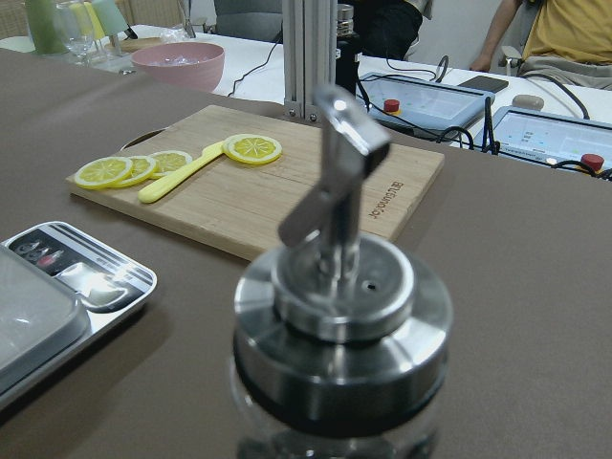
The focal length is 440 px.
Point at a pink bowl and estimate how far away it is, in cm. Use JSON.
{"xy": [198, 67], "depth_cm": 88.4}
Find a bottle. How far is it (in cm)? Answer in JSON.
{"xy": [43, 31], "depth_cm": 100.5}
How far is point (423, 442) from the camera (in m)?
0.24
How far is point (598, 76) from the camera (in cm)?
159.2
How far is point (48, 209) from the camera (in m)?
0.43
